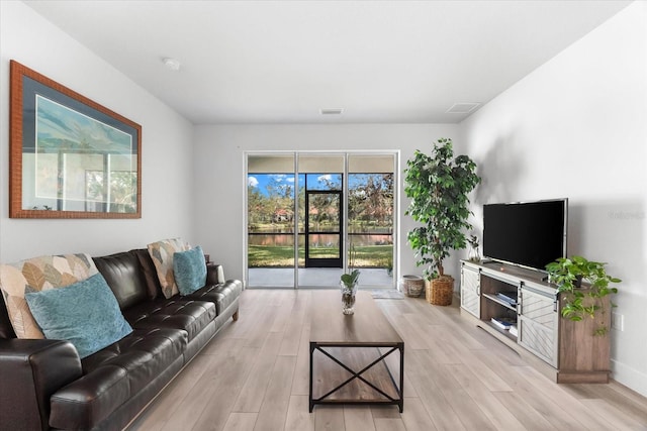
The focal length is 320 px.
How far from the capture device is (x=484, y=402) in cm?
216

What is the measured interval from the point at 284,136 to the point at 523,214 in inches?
141

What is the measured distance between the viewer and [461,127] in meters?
5.11

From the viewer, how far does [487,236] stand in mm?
3670

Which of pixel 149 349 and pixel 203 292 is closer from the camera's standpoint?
pixel 149 349

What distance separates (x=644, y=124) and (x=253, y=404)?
3318 mm

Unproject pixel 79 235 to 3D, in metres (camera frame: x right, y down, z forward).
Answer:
(-2.18, 0.18, 2.85)

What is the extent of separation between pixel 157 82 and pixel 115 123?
0.72 meters

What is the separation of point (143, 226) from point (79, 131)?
1378mm

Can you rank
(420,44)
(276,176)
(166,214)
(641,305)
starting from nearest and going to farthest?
1. (641,305)
2. (420,44)
3. (166,214)
4. (276,176)

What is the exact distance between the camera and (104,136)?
312 cm

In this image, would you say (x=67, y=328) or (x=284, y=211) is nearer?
(x=67, y=328)

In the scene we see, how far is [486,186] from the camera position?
4359 mm

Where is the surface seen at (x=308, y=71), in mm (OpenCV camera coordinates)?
(-153, -1506, 3322)

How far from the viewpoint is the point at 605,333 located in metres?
2.36

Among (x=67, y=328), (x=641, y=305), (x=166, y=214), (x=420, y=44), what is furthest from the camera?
(x=166, y=214)

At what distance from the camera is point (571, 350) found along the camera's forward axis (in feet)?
7.90

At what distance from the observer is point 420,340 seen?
323 cm

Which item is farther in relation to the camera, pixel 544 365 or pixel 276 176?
pixel 276 176

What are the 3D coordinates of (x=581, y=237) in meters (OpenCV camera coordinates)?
(2.22, 0.19, 2.74)

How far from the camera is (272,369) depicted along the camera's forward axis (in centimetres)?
260

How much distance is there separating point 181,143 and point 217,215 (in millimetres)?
1244

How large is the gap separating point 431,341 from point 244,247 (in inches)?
130
